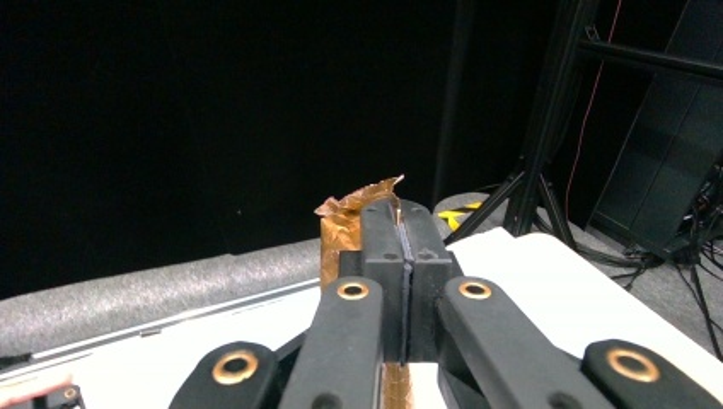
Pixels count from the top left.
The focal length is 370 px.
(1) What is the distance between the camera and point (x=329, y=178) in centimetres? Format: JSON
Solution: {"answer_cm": 102.4}
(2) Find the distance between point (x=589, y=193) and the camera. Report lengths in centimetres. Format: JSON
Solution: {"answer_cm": 123.3}
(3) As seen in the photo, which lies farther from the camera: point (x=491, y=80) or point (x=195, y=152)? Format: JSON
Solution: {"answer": "point (x=491, y=80)"}
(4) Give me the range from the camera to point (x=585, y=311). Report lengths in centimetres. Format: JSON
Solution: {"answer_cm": 37.0}
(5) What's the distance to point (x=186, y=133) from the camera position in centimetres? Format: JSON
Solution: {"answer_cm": 81.6}
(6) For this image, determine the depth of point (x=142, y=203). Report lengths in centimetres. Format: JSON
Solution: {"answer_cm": 85.4}
